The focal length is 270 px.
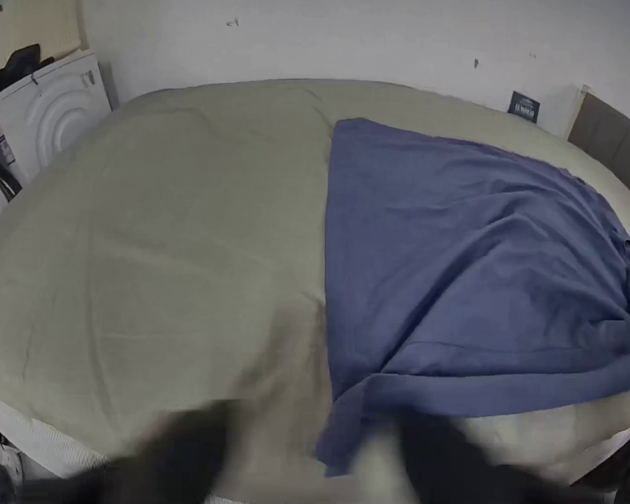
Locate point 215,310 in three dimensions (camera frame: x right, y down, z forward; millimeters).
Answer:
(-79, 45, 196)

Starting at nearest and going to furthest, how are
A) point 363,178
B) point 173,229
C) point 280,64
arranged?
point 173,229 → point 363,178 → point 280,64

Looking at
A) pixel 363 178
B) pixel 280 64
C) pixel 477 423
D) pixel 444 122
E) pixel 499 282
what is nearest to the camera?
pixel 477 423

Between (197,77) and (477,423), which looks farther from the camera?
(197,77)

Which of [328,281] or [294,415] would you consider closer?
[294,415]

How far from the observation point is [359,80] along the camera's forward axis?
3.003 feet

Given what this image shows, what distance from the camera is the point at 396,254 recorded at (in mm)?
233

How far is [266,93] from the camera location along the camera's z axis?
659 mm

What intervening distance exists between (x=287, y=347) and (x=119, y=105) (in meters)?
1.49

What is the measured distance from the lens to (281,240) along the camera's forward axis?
0.801 feet

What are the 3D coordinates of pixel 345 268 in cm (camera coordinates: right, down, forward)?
(2.6, 1.4, 22.2)

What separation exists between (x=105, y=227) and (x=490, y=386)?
0.43 m

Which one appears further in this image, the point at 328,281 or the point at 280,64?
the point at 280,64

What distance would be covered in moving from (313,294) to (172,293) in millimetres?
123

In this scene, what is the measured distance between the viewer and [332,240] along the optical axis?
244 millimetres

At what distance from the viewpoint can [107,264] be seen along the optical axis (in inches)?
9.01

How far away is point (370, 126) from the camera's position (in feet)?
1.43

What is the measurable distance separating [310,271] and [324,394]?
0.329 feet

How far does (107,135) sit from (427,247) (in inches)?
33.09

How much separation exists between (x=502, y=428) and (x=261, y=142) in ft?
1.49

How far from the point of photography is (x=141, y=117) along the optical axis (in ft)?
2.03

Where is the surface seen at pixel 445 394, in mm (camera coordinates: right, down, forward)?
(85, 89, 140)

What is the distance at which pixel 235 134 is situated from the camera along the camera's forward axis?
42.5cm
